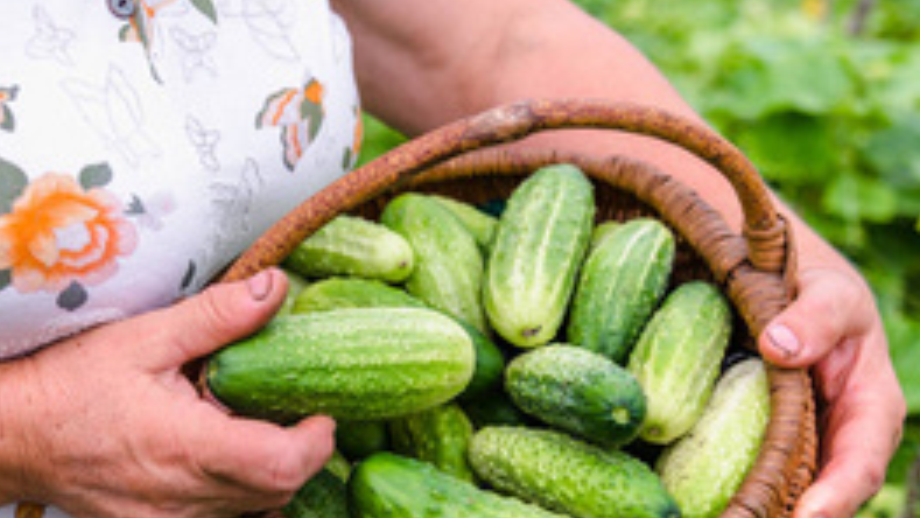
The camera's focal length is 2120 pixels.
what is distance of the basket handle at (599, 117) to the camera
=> The basket handle at (599, 117) sits 1.027 metres from the camera.
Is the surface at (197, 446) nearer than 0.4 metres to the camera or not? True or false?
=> False.
